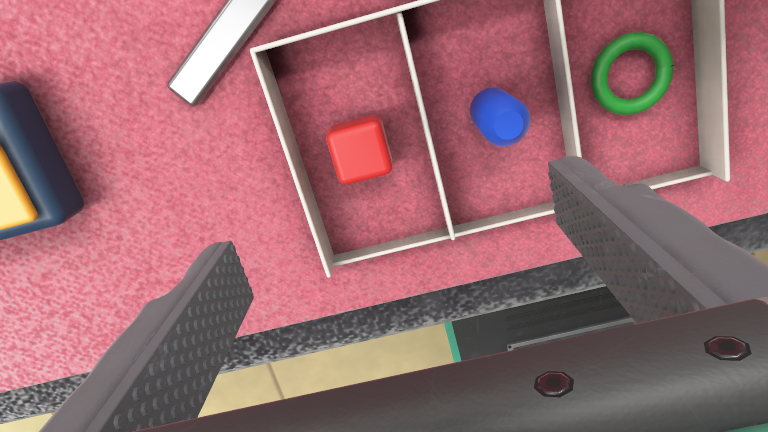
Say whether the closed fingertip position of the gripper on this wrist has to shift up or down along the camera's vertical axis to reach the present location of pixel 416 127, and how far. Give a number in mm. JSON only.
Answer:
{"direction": "up", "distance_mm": 63}

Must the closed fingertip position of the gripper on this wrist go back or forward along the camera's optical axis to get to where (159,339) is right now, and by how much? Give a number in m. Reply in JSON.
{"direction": "back", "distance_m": 0.056}

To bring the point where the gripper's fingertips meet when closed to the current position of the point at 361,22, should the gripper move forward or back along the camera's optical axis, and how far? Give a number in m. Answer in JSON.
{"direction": "forward", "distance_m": 0.109}

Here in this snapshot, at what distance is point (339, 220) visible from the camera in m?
0.37

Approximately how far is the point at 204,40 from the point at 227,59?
0.02 metres

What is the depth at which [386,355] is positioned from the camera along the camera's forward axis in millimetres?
1344

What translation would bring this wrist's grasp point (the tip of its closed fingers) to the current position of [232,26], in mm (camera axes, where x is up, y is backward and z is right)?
(118, -128, -93)

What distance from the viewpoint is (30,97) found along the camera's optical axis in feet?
1.08

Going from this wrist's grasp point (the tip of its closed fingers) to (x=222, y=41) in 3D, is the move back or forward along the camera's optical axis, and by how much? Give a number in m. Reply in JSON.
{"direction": "forward", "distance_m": 0.131}

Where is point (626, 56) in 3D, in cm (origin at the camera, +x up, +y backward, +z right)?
(9.8, -32.8, 15.0)

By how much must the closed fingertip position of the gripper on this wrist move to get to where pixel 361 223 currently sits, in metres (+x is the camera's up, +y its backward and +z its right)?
(0.001, -0.182, -0.019)

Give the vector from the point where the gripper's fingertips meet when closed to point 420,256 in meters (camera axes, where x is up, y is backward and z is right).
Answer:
(-0.023, -0.191, 0.023)

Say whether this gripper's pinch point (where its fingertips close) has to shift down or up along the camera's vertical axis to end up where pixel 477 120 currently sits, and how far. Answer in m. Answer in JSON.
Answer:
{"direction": "up", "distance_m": 0.062}

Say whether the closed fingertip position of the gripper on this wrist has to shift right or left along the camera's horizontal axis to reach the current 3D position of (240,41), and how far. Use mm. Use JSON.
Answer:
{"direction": "left", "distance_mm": 89}

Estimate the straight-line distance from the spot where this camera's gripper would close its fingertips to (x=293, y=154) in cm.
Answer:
16.2

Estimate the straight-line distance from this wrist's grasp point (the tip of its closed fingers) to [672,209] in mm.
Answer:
90

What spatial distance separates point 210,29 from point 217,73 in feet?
0.08

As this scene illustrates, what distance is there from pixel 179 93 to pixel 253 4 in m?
0.07

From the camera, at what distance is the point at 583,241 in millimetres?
155

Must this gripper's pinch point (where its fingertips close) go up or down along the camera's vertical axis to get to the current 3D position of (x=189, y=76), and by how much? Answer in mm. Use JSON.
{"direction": "up", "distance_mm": 91}
